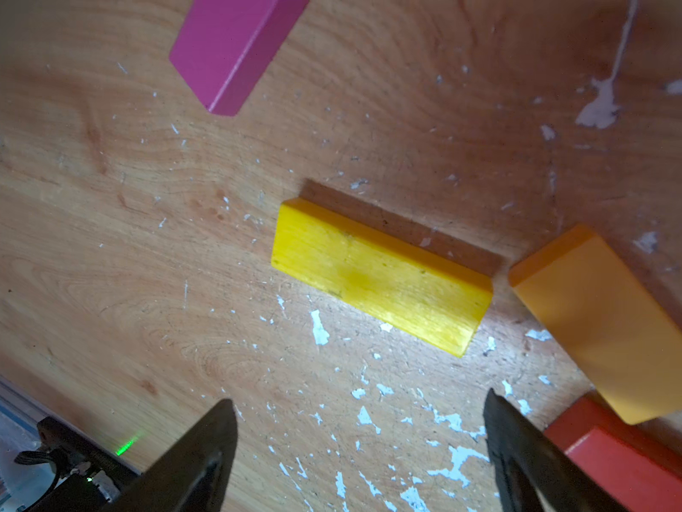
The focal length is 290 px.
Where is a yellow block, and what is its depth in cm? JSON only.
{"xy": [416, 290], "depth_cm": 11.3}
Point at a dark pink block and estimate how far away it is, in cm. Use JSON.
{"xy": [231, 38], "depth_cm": 10.8}
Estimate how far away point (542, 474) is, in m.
0.068
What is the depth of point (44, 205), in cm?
21.3
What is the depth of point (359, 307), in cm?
12.3
